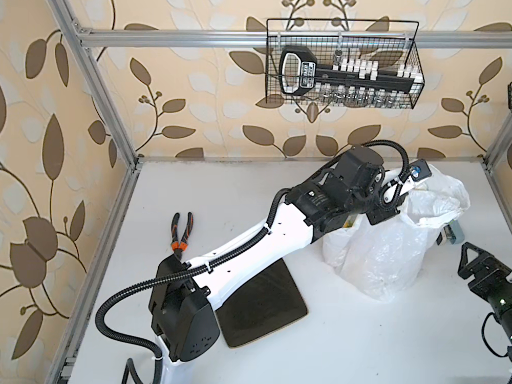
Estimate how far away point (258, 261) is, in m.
0.509
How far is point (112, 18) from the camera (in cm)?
92.1
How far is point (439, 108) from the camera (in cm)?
111.4
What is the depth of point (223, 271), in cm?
48.8
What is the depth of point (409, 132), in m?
1.191
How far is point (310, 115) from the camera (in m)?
1.138
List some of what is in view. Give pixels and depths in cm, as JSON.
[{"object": "black tool in basket", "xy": [300, 75], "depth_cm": 86.6}, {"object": "rear black wire basket", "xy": [379, 72], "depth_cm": 83.1}]
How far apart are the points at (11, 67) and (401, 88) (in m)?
0.827
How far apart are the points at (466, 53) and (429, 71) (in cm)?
9.7
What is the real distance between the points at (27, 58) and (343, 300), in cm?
88.8
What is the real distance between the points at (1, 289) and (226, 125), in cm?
69.8
